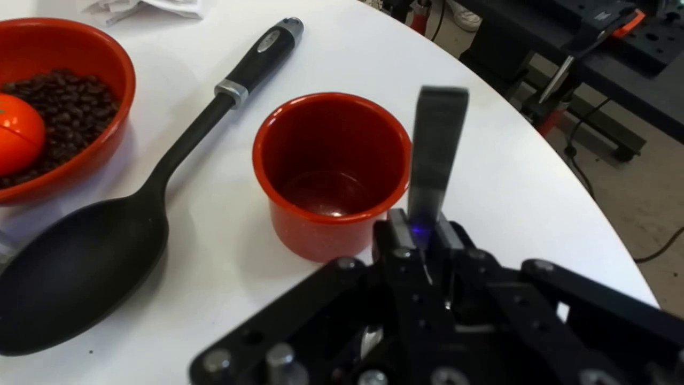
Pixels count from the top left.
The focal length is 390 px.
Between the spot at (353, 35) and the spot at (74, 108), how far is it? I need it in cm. 25.9
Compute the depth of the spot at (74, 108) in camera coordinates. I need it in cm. 31.0
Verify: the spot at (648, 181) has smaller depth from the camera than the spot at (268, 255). nope
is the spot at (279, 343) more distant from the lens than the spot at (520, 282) nope
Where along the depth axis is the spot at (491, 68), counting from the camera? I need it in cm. 42.4
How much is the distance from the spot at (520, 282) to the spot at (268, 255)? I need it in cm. 19.2
